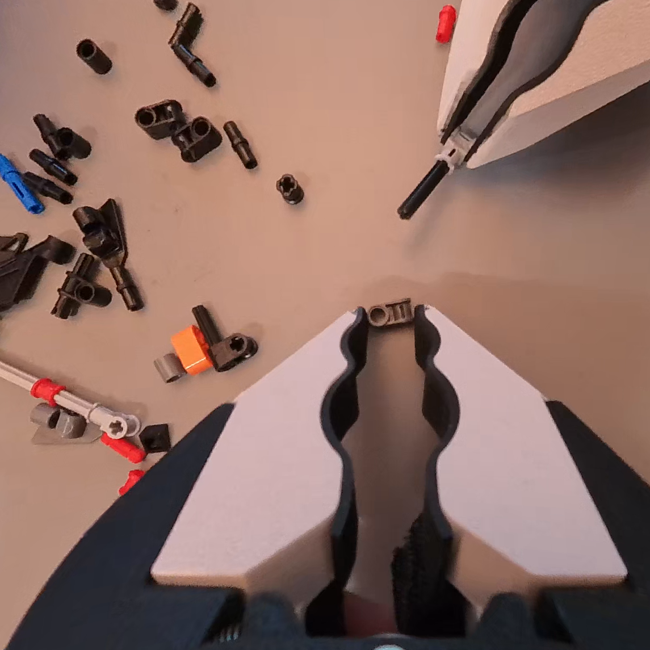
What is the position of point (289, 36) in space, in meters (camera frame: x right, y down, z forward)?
(-0.010, -0.100, 0.173)

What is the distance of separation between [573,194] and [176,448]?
0.142 m

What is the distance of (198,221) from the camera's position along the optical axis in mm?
173

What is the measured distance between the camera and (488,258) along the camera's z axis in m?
0.150

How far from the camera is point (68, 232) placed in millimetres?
182

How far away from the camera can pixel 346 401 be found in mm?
103

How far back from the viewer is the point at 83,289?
172 mm

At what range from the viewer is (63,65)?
0.623 ft

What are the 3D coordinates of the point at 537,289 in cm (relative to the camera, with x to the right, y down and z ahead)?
(7.2, -1.1, 14.5)

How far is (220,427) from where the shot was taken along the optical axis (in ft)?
0.298

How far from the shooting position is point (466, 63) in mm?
126

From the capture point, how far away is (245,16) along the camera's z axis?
0.583ft

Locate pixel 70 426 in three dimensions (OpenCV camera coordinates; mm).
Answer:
(-82, 35, 165)
